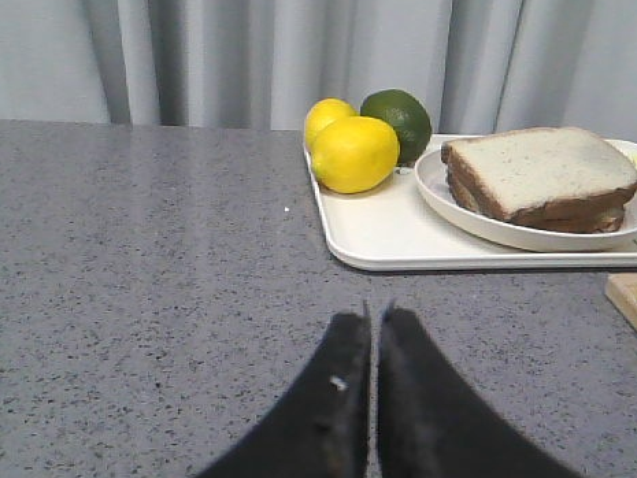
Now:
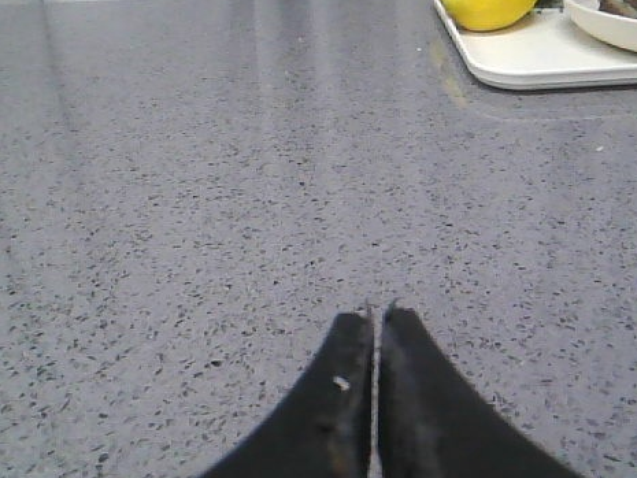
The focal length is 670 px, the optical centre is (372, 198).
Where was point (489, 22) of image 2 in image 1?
[352, 188]
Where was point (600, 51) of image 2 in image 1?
[444, 227]
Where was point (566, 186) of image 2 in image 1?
hidden
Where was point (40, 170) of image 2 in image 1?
out of view
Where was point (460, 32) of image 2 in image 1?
[326, 195]
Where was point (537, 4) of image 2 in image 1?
[397, 165]
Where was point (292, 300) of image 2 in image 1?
out of view
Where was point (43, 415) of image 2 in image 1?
out of view
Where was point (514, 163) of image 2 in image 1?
hidden
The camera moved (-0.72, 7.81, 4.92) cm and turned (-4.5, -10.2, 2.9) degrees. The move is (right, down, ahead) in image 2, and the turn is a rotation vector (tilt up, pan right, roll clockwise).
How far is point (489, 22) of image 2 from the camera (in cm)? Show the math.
Match in image 1: (352, 188)
Lens distortion: small
Corrected for the turn = (352, 188) rotated by (4.5, 10.2, -2.9) degrees = (470, 133)
Disparity in y = 133 - 22 = 111 px
Pixels from centre = 133 - 198 = -65 px
Depth = (focal length × move down - pixels from centre × move ahead) / disparity = (670 × 7.81 - (-65) × 4.92) / 111 = (5232.7 - (-319.8)) / 111 = 5552.5 / 111 = 50.0 cm
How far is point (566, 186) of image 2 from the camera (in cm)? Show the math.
Match in image 1: hidden, so can't triangulate
Depth by eye ≈ 29.6 cm
